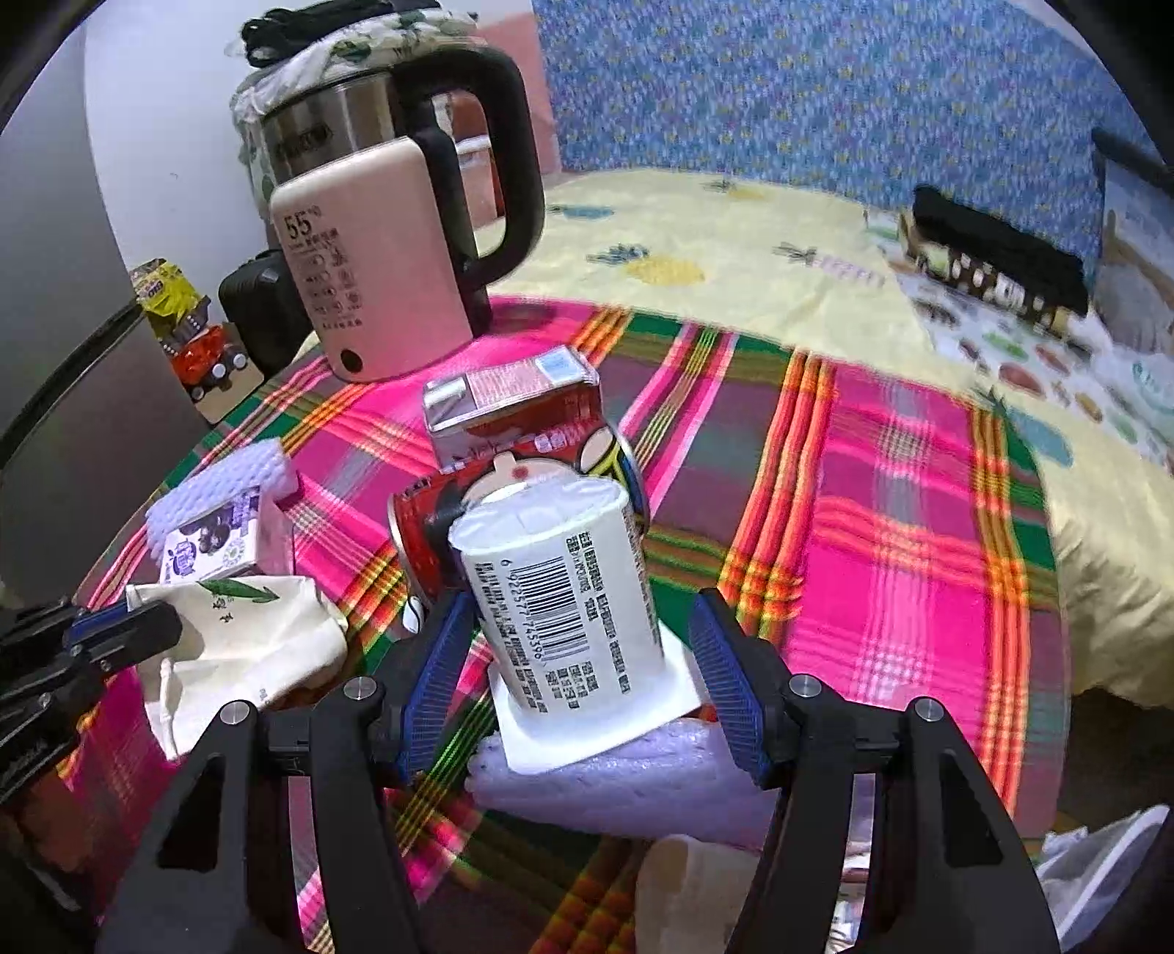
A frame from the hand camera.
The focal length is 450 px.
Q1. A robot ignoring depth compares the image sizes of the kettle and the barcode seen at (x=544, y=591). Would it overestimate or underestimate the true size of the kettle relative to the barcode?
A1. underestimate

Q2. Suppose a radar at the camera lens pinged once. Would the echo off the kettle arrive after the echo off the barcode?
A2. yes

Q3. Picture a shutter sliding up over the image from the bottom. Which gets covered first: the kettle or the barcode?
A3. the barcode

